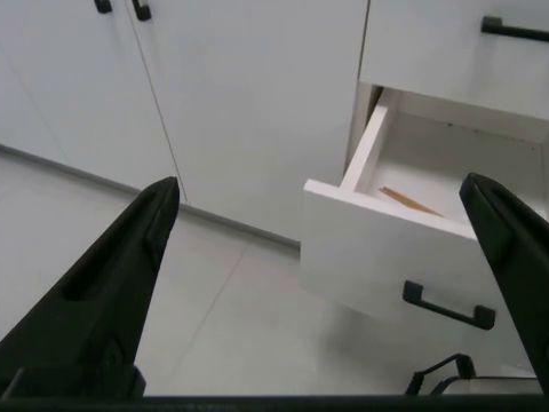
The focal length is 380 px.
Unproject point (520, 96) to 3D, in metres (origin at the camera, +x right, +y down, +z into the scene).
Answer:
(0.314, -0.139, 0.456)

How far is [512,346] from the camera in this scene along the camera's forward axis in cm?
42.0

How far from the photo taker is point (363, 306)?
49.9 centimetres

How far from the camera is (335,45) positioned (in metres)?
0.510

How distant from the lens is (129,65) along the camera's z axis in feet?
2.289

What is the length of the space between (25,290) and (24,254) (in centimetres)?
10.9

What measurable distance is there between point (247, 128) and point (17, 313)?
68.6 cm

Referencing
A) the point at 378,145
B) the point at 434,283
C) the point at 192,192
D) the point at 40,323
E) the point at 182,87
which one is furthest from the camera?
the point at 192,192

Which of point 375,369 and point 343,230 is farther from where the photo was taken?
point 375,369

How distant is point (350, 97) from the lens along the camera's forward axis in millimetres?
554

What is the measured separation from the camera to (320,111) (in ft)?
1.940

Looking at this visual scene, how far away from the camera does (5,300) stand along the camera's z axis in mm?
895

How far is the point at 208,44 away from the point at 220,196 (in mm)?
347

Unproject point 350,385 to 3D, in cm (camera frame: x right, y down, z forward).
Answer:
(15.5, 36.2, 73.7)

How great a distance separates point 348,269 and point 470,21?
329mm

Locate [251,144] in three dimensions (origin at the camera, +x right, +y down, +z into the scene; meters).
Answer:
(-0.042, -0.114, 0.702)

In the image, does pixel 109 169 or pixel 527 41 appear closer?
pixel 527 41

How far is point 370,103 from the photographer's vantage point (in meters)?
0.564

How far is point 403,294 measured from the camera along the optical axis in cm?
42.1

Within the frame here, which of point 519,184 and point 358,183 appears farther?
point 519,184

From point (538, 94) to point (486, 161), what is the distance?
226mm

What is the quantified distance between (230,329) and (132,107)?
0.509 m

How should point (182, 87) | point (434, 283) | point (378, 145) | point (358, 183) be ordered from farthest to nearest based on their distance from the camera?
point (182, 87)
point (378, 145)
point (358, 183)
point (434, 283)
